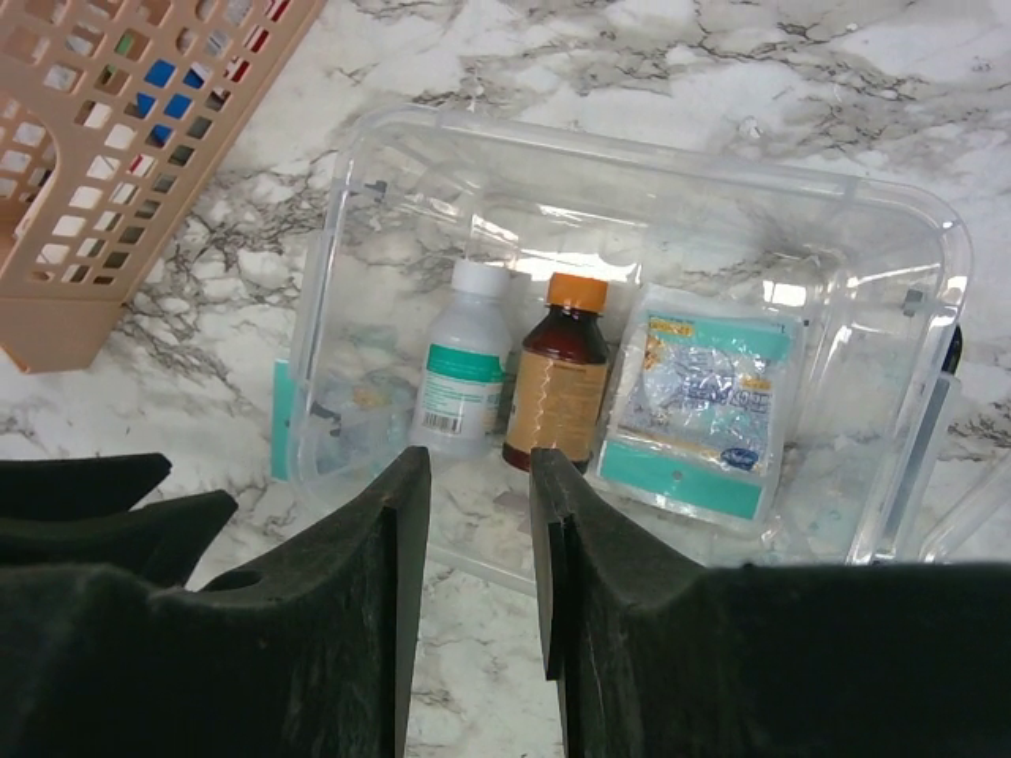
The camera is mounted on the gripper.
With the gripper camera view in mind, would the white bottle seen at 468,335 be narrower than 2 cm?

Nope

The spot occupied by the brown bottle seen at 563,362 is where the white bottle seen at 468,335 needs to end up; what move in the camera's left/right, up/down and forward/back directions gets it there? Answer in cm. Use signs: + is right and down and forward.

4.6, 1.4, -1.2

